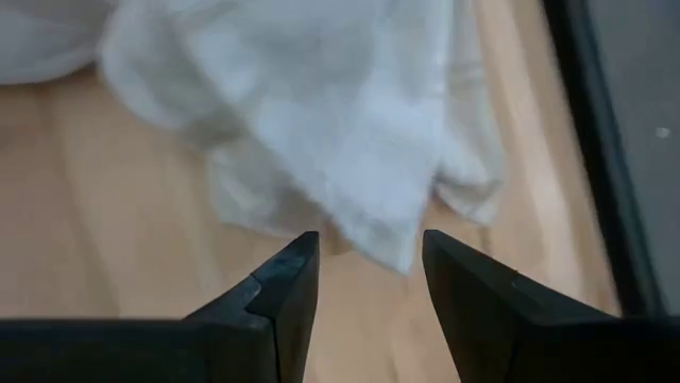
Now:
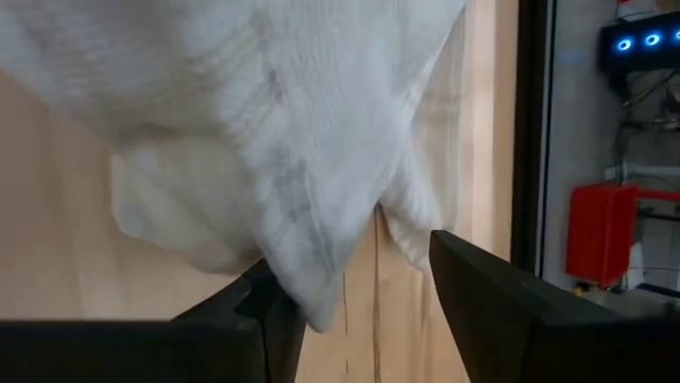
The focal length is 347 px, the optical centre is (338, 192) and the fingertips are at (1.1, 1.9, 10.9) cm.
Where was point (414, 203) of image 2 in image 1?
[454, 166]
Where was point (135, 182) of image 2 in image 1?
[219, 177]
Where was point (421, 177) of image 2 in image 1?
[457, 144]
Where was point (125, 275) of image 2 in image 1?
[227, 256]
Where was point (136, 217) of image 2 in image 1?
[227, 205]
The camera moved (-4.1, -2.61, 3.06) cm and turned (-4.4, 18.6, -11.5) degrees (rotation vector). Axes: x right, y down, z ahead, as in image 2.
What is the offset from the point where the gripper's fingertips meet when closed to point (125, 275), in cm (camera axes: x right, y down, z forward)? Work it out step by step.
In image 1: (227, 256)
Lens distortion: small
Corrected for the turn = (227, 256) rotated by (4.4, -18.6, 11.5) degrees = (75, 198)
Shift in y = 198 − 275 = -77 px
Pixels from centre = 198 − 192 = 6 px
Depth = (focal length × move down − pixels from centre × move ahead) ÷ shift = (347 × (-2.61) − 6 × 3.06) ÷ (-77) = (-905.67 − 18.36) ÷ (-77) = -924.03 ÷ (-77) = 12.0 cm
Right of the camera = (x − centre x) × depth ÷ focal length = (125 − 338) × 12.0 ÷ 347 = -7.4 cm
Down from the camera = (y − centre y) × depth ÷ focal length = (275 − 192) × 12.0 ÷ 347 = 2.9 cm
From the fingertips = (right, down, depth) − fingertips = (-7.4, 2.9, 12.0) − (1.1, 1.9, 10.9) = (-8.5, 1.0, 1.1) cm
Would the fingertips close on that exact spot? no
